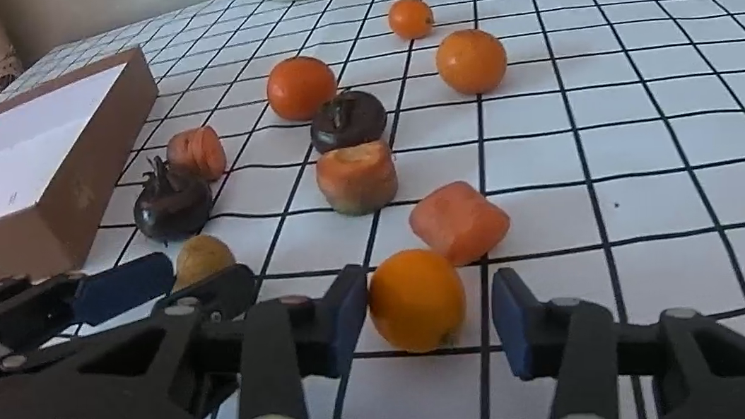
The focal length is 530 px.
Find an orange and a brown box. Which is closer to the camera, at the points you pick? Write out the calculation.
Orange: at (417, 300), depth ~ 15.5 cm
Brown box: at (9, 192), depth ~ 31.5 cm
Compare the depths: 15.5 < 31.5
Answer: orange
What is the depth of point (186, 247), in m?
0.196
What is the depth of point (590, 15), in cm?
36.2
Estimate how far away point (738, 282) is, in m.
0.160
